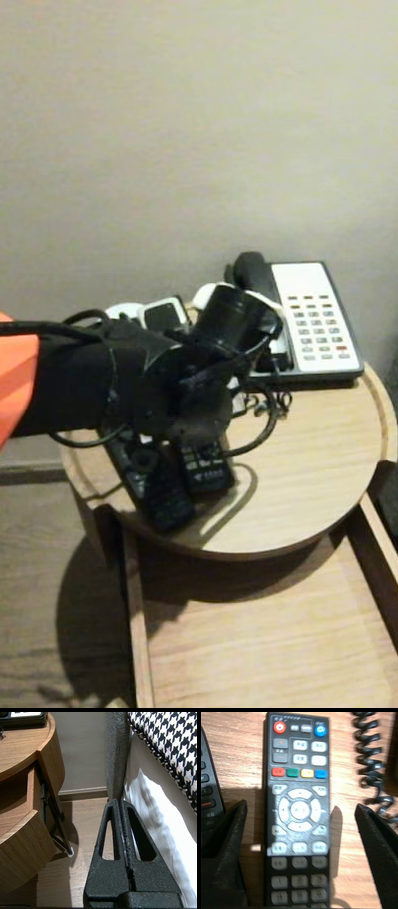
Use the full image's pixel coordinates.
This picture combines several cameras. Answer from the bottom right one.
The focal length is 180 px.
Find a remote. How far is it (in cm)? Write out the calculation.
Location: (297, 826)
Opposite edges: (266, 810), (329, 809)
Span in pixels = √((329 − 266)² + (810 − 809)²) = 63 px
Physical span ≈ 4.3 cm
Depth = focal length × physical span / span in pixels = 180 × 4.3 / 63 = 12.3 cm
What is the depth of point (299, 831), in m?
0.120
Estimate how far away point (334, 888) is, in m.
0.148
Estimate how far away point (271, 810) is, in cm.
11.7
